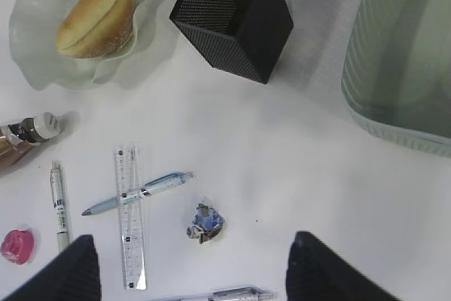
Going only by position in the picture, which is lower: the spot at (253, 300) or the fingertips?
the spot at (253, 300)
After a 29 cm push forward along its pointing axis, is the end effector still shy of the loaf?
yep
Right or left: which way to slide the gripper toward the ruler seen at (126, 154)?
left
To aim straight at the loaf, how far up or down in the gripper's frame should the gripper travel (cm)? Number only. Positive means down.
-1.8
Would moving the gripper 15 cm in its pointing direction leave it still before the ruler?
yep
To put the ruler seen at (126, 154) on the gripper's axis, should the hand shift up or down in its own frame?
down
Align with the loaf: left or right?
left
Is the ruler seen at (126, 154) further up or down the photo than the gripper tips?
up
